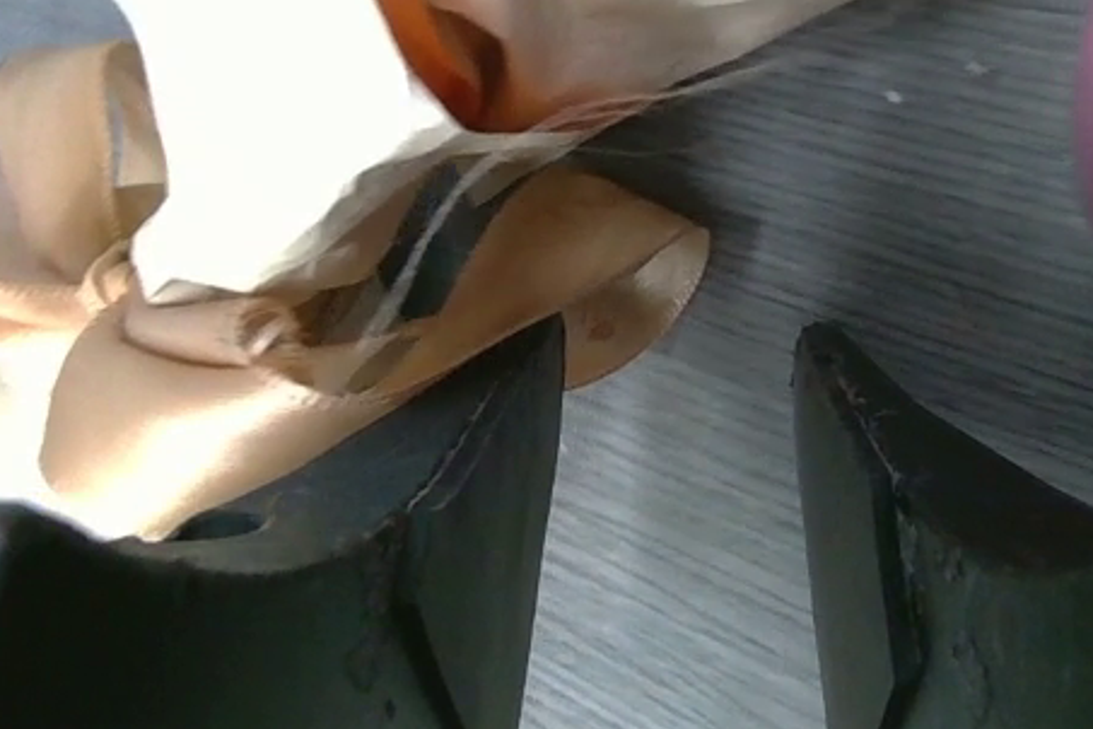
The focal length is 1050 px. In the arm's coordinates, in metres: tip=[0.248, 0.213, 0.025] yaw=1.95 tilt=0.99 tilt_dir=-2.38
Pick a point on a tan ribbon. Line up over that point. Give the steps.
Tan ribbon: pixel (208, 397)
Where the gripper would land: (712, 336)
Gap right in the picture ≈ -0.017 m
Gap up in the picture ≈ -0.001 m
Picture right, in the arm's axes = (cos(yaw), sin(yaw)) = (cos(1.95), sin(1.95)) = (-0.370, 0.929)
Picture up, in the arm's axes = (-sin(yaw), cos(yaw)) = (-0.929, -0.370)
Move = gap right × picture right + gap up × picture up = -0.017 × (-0.370, 0.929) + (-0.001) × (-0.929, -0.370) = (0.007, -0.015) m
New position = tip + move = (0.248, 0.213) + (0.007, -0.015) = (0.255, 0.198) m
Distance to move = √(0.007² + (-0.015)²) = 0.017 m
Lined up before moving (within 0.02 m)? 0.017 < 0.02, so yes
